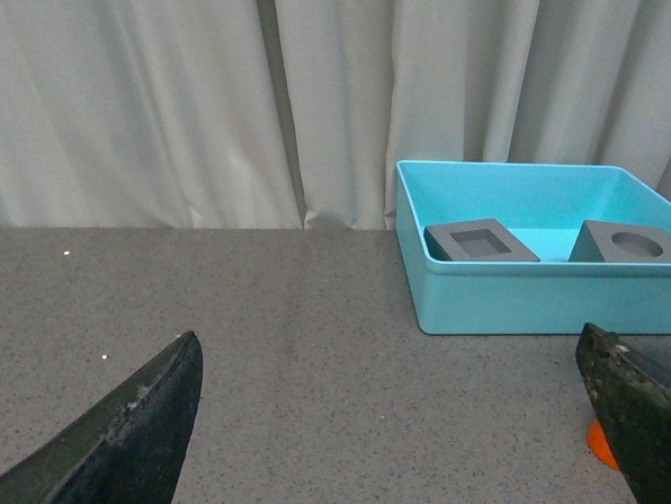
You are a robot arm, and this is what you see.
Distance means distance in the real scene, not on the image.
**Question:** Based on this photo, what's the distance between the point at x=643, y=410 and the point at x=631, y=23? Tell me briefly.
**Answer:** Looks like 65.1 centimeters.

**Question:** Which of these is closer to the viewer: the point at x=525, y=395 or the point at x=631, y=23? Tell me briefly.
**Answer:** The point at x=525, y=395 is nearer.

**Question:** Which sits further from the lens, the point at x=587, y=376 or the point at x=182, y=222? Tell me briefly.
**Answer:** The point at x=182, y=222.

**Question:** Tell me the distance from the viewpoint to the point at x=92, y=134. Tell me briefly.
**Answer:** About 56.7 centimeters.

**Question:** Out of the point at x=662, y=360 and the point at x=643, y=410, which one is the farther away? Tell me briefly.
**Answer:** That's the point at x=662, y=360.

**Question:** The point at x=587, y=376 from the point at x=182, y=222, distance? Tell me briefly.
**Answer:** roughly 62.9 centimeters

